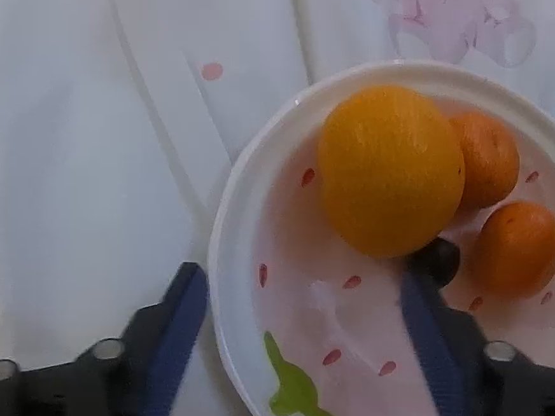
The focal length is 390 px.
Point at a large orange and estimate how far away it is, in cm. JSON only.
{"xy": [390, 158], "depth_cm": 12.4}
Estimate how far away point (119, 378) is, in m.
0.070
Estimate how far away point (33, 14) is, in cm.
16.5
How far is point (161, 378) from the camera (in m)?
0.076
